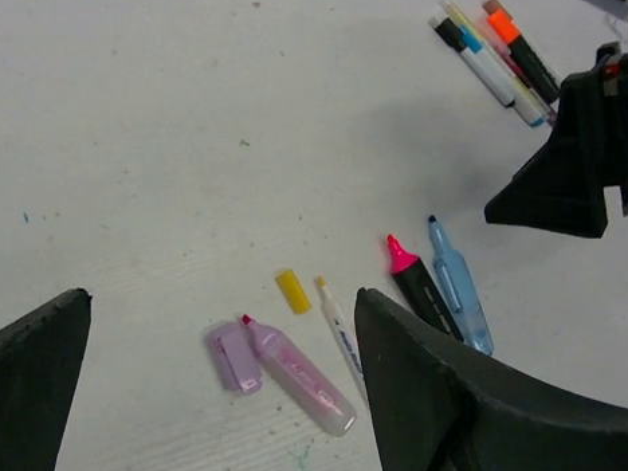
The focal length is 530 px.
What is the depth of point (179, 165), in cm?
36.8
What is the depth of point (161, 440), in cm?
31.5
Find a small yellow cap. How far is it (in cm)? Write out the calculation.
Position in the image: (290, 286)
Edges: (282, 271), (304, 311)
Span in the image = √((304 − 282)² + (311 − 271)²) = 46 px
True span ≈ 3.1 cm
Distance from the camera = focal length × true span / span in the image = 530 × 3.1 / 46 = 35.7 cm
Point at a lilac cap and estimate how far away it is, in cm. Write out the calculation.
Position in the image: (232, 357)
Edges: (220, 327), (249, 393)
Span in the image = √((249 − 220)² + (393 − 327)²) = 72 px
True span ≈ 4.5 cm
Distance from the camera = focal length × true span / span in the image = 530 × 4.5 / 72 = 33.1 cm
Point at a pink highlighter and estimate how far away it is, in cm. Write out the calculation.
Position in the image: (301, 380)
Edges: (241, 317), (348, 428)
Span in the image = √((348 − 241)² + (428 − 317)²) = 154 px
True span ≈ 10.3 cm
Distance from the camera = focal length × true span / span in the image = 530 × 10.3 / 154 = 35.4 cm
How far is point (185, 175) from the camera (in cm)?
36.7
